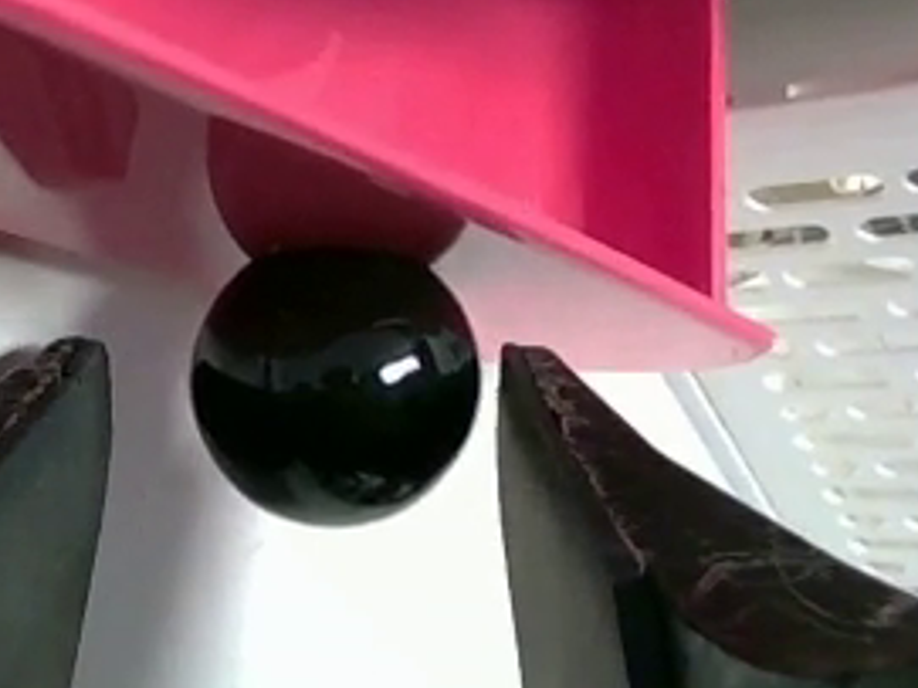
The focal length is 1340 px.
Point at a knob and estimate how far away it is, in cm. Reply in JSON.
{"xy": [333, 381], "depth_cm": 12.9}
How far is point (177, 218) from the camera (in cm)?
12.8
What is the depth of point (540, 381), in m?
0.127
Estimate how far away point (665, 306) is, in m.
0.166
